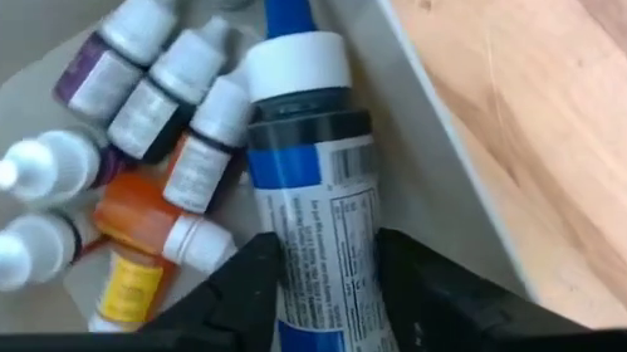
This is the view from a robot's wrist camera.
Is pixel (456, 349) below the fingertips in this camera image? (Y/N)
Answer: Y
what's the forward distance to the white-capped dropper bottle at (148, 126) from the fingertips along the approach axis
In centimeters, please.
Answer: About 1.4 cm
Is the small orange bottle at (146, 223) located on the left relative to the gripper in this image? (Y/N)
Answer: Y
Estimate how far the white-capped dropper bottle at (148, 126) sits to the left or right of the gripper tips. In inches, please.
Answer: Left by 1.9 in
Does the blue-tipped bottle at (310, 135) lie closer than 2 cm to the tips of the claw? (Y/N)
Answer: N
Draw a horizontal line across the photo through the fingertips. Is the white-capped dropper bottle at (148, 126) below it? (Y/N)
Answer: N
